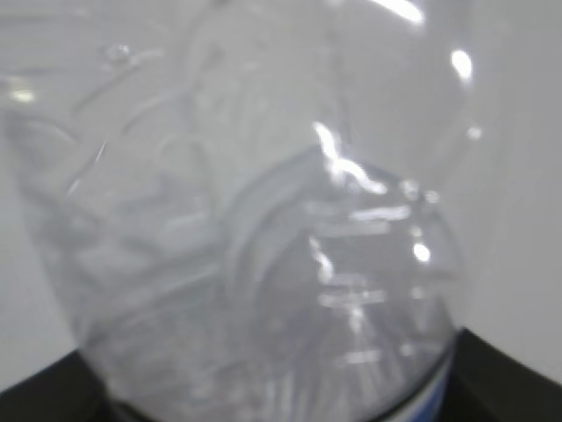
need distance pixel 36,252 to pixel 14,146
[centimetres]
7.4 centimetres

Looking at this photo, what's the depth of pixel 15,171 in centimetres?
25.8 centimetres

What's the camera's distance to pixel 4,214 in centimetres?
26.7 centimetres

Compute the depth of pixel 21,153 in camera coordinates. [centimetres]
26.0 centimetres

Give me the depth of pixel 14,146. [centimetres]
26.0 centimetres

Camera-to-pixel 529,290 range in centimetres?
28.7 centimetres

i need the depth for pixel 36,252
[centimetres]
28.9 centimetres

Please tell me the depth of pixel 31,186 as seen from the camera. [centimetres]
25.7 centimetres

